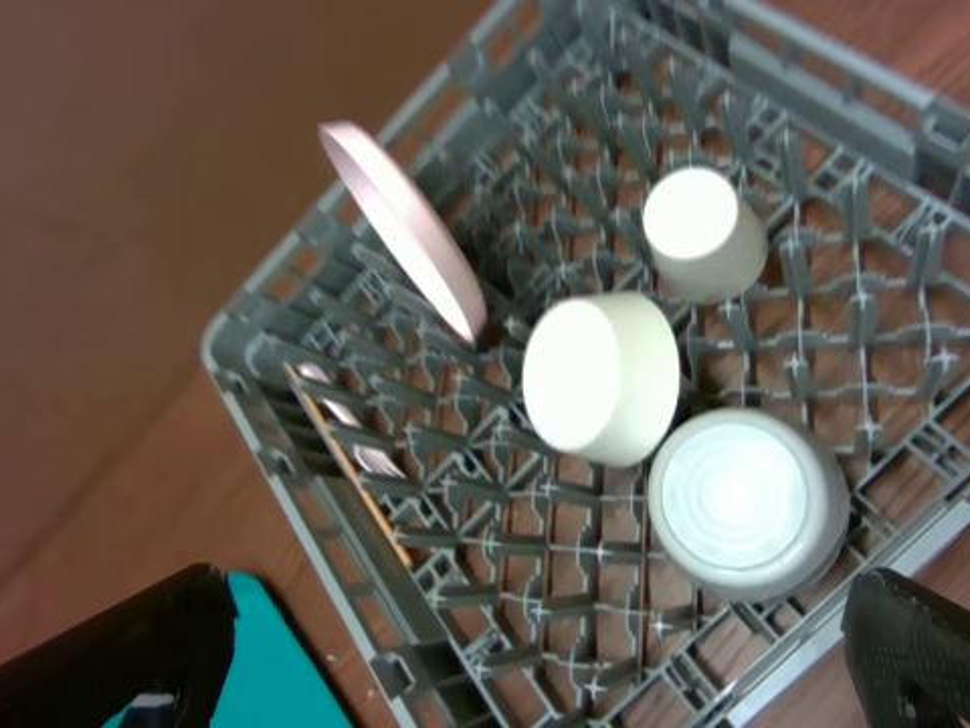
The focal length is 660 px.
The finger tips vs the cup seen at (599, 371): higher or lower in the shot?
lower
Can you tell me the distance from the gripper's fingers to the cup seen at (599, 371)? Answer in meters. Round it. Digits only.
0.31
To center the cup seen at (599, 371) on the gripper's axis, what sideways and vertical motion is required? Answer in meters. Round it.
right: 0.03 and down: 0.10
